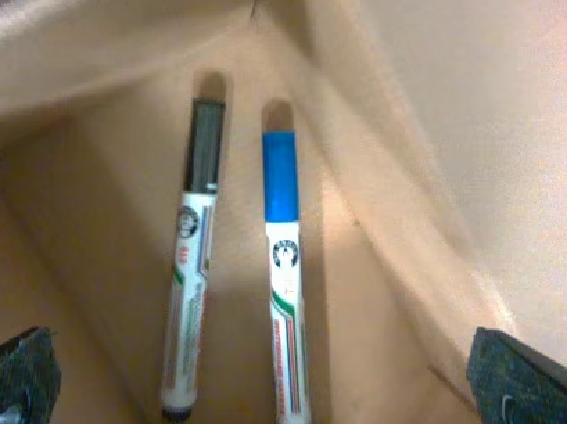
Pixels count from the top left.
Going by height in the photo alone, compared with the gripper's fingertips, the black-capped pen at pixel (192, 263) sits higher.
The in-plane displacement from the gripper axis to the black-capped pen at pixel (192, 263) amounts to 0.033 metres left and 0.039 metres down.
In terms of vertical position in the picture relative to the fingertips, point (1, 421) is further down.
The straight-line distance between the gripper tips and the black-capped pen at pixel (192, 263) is 0.102 metres.
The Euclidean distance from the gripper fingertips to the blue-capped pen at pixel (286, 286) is 0.101 metres.
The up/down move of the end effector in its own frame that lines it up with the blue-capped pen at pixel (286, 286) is 0.049 metres down.
